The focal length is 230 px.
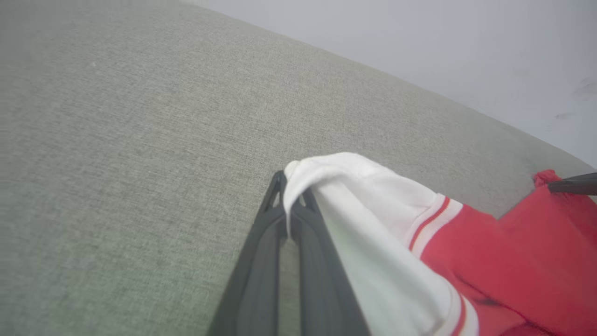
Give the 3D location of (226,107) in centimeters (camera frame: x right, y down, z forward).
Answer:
(-6.1, -4.6, 19.3)

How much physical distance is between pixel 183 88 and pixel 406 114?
0.251m

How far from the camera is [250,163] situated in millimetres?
164

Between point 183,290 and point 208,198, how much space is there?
0.051 metres

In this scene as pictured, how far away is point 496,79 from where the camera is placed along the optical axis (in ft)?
1.835

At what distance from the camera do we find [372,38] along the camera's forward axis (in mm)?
530

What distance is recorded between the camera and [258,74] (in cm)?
24.2

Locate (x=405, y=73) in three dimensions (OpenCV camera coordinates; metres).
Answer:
(0.274, -0.222, 0.579)

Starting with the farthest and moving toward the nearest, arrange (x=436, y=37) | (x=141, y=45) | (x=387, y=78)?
(x=436, y=37) > (x=387, y=78) > (x=141, y=45)

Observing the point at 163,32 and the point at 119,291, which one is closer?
the point at 119,291

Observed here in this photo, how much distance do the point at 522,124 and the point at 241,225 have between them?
858 mm

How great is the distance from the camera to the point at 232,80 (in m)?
0.220

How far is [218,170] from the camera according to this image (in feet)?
0.503

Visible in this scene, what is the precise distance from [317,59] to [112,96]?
9.64 inches

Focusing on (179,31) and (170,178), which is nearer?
(170,178)

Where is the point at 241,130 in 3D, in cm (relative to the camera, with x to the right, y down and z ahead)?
(-4.6, -2.4, 18.1)

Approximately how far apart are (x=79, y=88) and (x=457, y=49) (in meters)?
0.685

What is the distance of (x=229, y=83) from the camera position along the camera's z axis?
21.6 cm

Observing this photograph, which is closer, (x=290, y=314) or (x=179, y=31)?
(x=290, y=314)

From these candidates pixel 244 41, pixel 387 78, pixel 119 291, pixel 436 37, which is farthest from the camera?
pixel 436 37

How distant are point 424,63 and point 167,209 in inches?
25.09

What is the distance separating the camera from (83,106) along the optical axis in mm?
153

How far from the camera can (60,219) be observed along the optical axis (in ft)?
0.362
